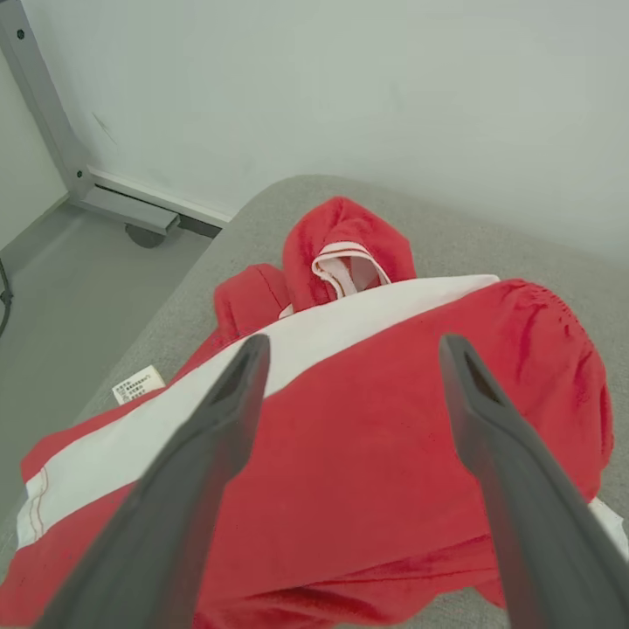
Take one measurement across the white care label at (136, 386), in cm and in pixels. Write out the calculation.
True size: about 2.7 cm
Opposite edges: (115, 397), (159, 375)
Size in the image = sqrt((159 - 115)^2 + (397 - 375)^2) = 49 px
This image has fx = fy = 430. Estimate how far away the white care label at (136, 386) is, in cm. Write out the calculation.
Distance from the camera = focal length * true size / size in the image = 430 * 2.7 / 49 = 23.7 cm
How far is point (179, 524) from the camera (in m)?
0.063
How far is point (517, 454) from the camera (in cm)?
6.9
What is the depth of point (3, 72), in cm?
54.4
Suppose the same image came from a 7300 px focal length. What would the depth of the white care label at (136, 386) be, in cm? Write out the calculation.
Distance from the camera = focal length * true size / size in the image = 7300 * 2.7 / 49 = 402.2 cm
